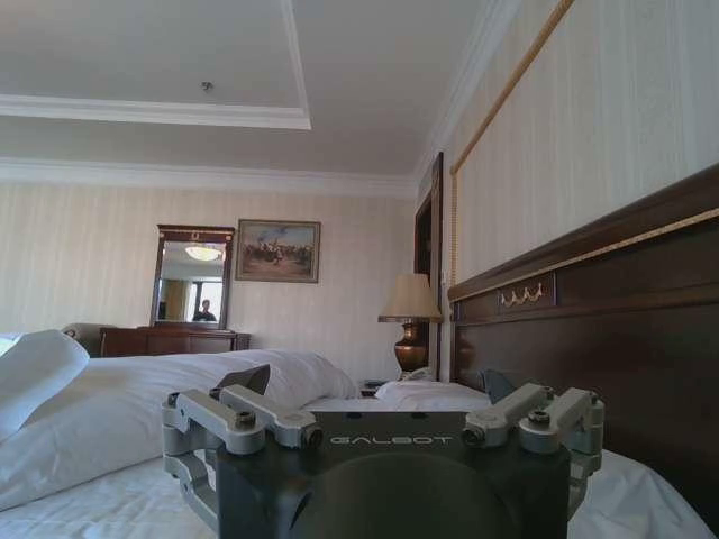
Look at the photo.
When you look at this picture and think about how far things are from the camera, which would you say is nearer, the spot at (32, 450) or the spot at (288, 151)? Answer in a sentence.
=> Of the spot at (288, 151) and the spot at (32, 450), the one nearer the lens is the spot at (32, 450).
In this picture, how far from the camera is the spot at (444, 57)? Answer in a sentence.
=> The depth of the spot at (444, 57) is 8.2 feet.
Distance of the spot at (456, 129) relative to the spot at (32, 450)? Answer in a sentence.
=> Measured point to point, the spot at (32, 450) and the spot at (456, 129) are 8.8 feet apart.
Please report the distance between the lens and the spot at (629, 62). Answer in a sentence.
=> Along the camera's viewing axis, the spot at (629, 62) is 3.4 feet out.
